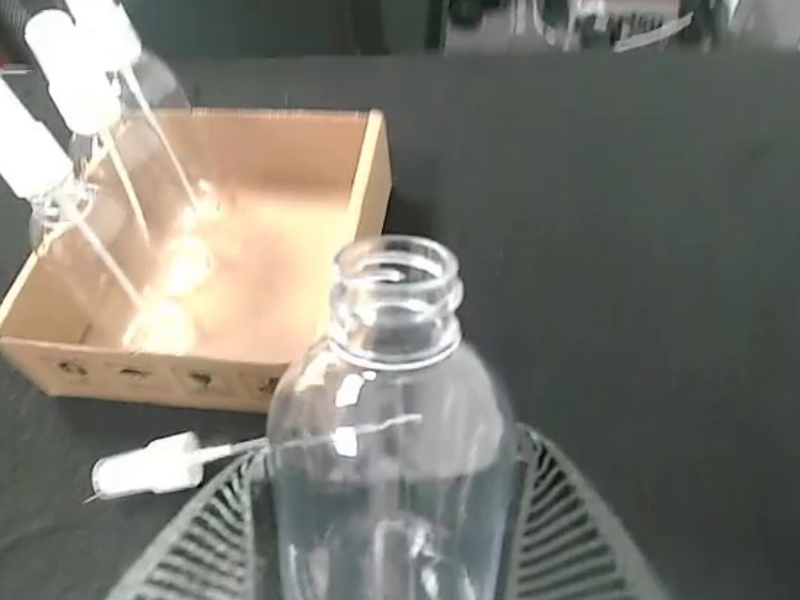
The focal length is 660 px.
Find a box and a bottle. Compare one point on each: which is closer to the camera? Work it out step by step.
Box: at (311, 171), depth ≈ 37.4 cm
Bottle: at (395, 503), depth ≈ 10.4 cm
Comparison: 10.4 < 37.4
Closer: bottle
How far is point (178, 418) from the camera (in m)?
0.311
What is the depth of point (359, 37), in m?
0.658
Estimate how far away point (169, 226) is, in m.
0.362
